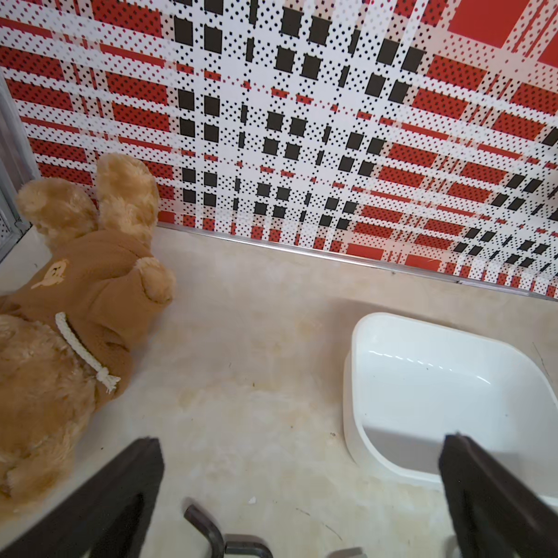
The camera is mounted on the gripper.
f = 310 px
From the tips of the fingers, how far forward along the approach axis is the brown teddy bear?

10.8cm

Which way is the brown teddy bear, left or right of the gripper jaws?

Left

